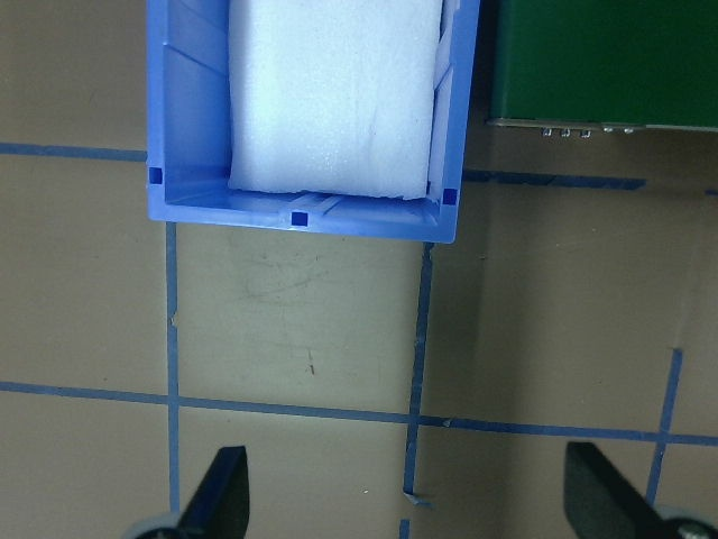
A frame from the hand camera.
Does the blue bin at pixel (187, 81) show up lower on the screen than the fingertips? No.
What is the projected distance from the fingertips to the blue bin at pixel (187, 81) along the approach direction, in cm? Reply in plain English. Looking down the gripper's axis, the fingertips are behind the blue bin at pixel (187, 81) by 21 centimeters.
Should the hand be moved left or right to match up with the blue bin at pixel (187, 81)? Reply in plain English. Aligning the TCP with the blue bin at pixel (187, 81) requires a shift to the left.
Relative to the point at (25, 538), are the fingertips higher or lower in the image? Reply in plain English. The fingertips are higher in the image.
